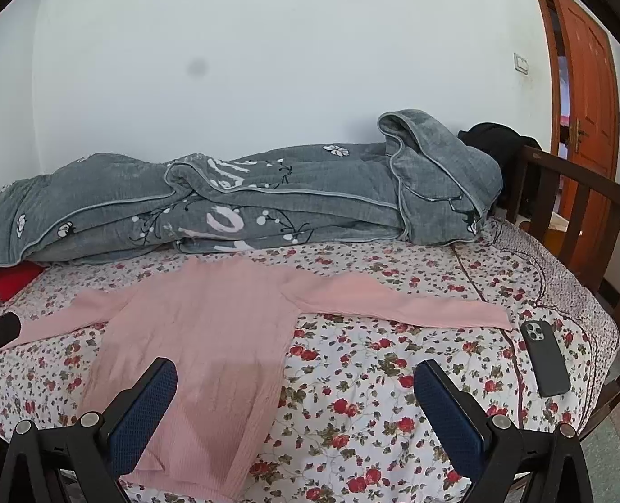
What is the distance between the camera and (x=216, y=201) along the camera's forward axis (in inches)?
26.96

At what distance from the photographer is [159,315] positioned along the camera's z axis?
449mm

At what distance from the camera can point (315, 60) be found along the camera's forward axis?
810mm

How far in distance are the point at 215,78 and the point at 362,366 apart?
3.227 ft

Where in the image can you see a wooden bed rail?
[583,191]

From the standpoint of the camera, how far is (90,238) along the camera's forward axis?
615 millimetres

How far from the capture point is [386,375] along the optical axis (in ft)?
1.051

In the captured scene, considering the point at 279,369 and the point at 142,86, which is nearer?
the point at 279,369

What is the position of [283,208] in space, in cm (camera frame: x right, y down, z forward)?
(-6.5, -10.7, 67.9)

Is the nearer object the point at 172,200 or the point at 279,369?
the point at 279,369

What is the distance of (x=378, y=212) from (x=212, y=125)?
0.652 m

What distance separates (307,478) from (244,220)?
1.883 ft

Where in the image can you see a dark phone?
[545,357]

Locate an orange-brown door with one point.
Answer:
(583, 74)

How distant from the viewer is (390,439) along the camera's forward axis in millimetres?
255

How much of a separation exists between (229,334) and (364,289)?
0.243 metres

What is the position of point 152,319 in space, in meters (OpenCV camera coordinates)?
(-0.288, 0.119, 0.438)

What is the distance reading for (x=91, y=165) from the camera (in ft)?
2.159

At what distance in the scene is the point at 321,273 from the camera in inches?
22.77

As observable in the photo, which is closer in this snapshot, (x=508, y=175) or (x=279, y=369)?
(x=279, y=369)
